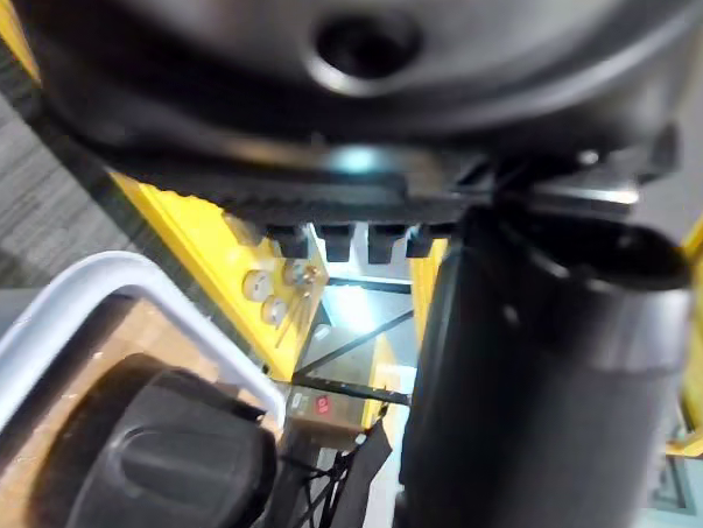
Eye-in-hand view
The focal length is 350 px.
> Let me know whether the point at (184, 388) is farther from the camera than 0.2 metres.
Yep
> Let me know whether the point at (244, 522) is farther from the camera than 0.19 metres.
Yep
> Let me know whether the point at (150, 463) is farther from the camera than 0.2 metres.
Yep
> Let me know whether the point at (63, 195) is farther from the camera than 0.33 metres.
Yep
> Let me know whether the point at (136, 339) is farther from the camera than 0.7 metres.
Nope
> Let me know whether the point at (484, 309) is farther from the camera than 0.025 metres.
Yep
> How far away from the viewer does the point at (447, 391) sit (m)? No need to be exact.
0.06 metres
